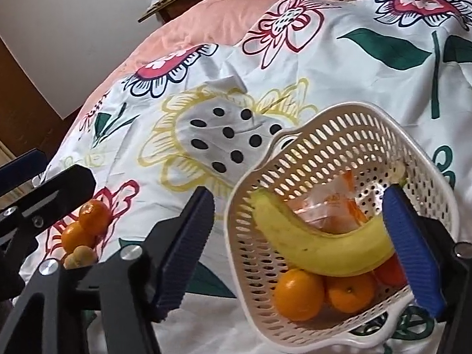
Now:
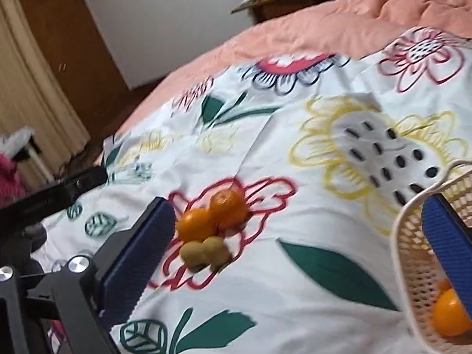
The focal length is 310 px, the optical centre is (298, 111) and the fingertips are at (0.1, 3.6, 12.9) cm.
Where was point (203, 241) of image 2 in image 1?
[74, 250]
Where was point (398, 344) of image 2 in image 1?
[232, 333]
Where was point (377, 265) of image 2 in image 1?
[208, 252]
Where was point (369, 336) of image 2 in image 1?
[194, 325]
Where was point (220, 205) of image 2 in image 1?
[85, 215]
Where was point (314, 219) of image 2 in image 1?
[146, 215]
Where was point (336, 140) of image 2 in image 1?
[179, 134]
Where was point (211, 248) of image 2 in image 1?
[79, 255]
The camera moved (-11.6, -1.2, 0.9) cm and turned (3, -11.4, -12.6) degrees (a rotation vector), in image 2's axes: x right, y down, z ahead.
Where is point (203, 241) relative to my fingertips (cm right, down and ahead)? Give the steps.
Match in image 1: (74, 250)
Lens distortion: too large to triangulate
Depth by eye ~ 25.2 cm
Right of the camera ~ -8.5 cm
Down from the camera ~ 11.8 cm
From the fingertips = (right, down, depth) - fingertips = (-8.5, 11.8, 25.2) - (0.1, 3.6, 12.9) = (-8.6, 8.2, 12.3) cm
Would closing now pinch that exact spot? no
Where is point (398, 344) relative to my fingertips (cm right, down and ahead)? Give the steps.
Match in image 1: (232, 333)
Lens distortion: too large to triangulate
Depth by eye ~ 16.3 cm
Right of the camera ~ 7.1 cm
Down from the camera ~ 16.5 cm
From the fingertips = (right, down, depth) - fingertips = (7.1, 16.5, 16.3) - (0.1, 3.6, 12.9) = (7.0, 12.9, 3.4) cm
Would closing now pinch that exact spot? no
